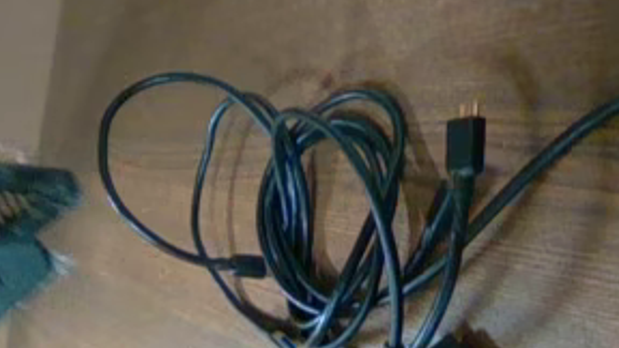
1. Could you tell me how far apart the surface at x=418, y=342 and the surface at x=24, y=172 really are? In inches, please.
7.3
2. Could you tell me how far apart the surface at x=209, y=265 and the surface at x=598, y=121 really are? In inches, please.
11.6
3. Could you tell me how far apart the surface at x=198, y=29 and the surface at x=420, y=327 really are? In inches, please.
14.0
